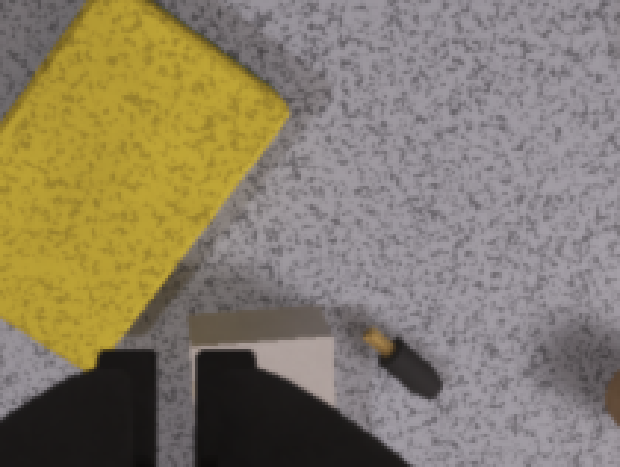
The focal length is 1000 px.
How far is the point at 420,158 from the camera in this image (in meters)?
0.335

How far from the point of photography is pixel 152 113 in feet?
0.945

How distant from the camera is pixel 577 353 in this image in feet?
1.208

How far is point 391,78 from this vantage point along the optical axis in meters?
0.325
